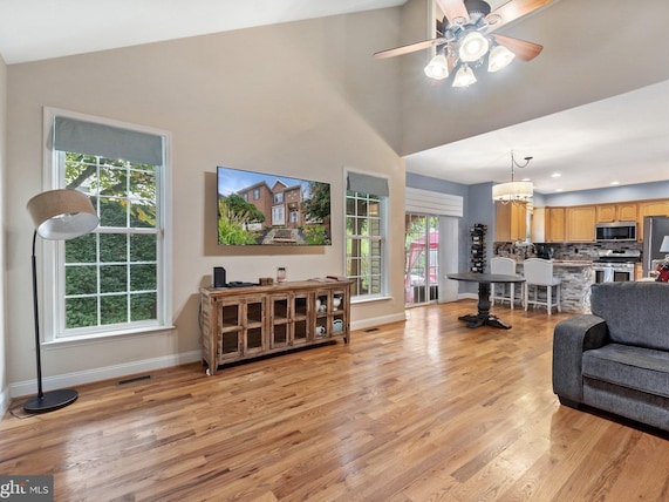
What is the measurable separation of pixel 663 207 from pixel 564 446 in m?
7.55

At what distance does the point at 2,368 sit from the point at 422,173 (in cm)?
614

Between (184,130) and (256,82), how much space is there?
103 centimetres

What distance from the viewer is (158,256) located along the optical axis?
3.29m

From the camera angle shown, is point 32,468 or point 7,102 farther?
point 7,102

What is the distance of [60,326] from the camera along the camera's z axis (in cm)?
288

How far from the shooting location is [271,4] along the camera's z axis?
329 cm

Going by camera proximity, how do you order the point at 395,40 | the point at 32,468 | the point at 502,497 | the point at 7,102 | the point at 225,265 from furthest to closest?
the point at 395,40
the point at 225,265
the point at 7,102
the point at 32,468
the point at 502,497

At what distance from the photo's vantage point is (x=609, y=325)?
8.43 ft

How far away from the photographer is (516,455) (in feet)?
6.07

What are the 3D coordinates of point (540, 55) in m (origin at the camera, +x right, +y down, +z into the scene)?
(2.31, -2.18, 3.58)

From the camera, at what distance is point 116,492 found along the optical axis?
1.64m

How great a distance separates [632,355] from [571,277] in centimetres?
428

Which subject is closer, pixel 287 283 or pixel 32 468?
pixel 32 468

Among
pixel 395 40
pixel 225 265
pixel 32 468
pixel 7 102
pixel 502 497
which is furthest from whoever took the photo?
pixel 395 40

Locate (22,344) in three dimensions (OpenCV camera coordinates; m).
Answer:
(-2.46, 0.74, 2.70)

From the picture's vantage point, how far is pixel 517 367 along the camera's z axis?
3.21 m

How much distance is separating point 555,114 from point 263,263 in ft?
12.0

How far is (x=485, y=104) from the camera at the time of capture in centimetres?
408

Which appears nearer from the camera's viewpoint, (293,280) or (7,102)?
(7,102)

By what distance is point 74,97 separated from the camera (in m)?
2.85

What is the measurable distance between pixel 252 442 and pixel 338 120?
386 centimetres

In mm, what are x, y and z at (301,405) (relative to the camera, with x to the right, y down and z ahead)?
(-244, 1169, 2502)
